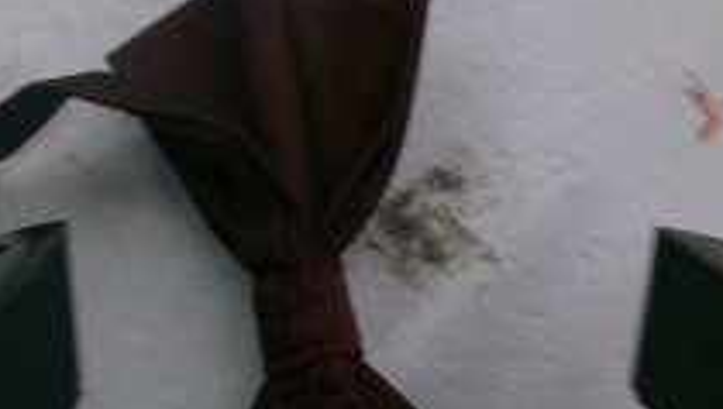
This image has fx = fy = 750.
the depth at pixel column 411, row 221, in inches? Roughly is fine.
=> 5 in
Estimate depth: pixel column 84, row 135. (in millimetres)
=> 133 mm
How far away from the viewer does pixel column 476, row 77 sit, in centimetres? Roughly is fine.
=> 14 cm
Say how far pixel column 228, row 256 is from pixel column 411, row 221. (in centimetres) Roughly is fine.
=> 3 cm
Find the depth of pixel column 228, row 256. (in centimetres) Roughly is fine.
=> 13 cm
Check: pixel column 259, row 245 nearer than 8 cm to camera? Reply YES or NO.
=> NO
